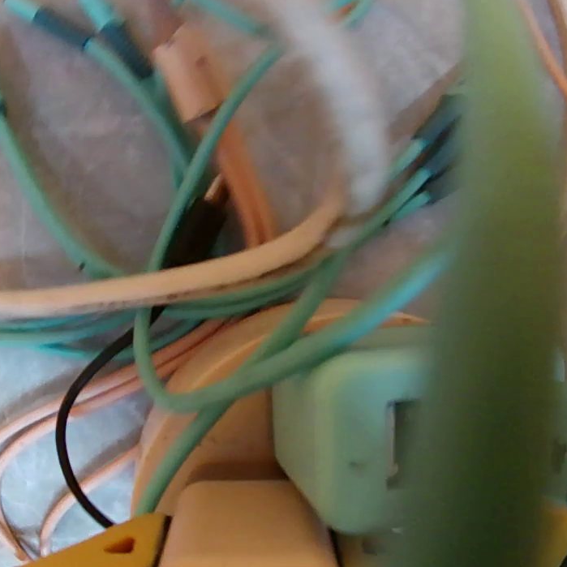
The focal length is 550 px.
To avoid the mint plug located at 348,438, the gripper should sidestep left.
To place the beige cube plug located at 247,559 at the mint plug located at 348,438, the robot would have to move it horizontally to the right in the image.
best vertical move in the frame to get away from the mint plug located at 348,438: down
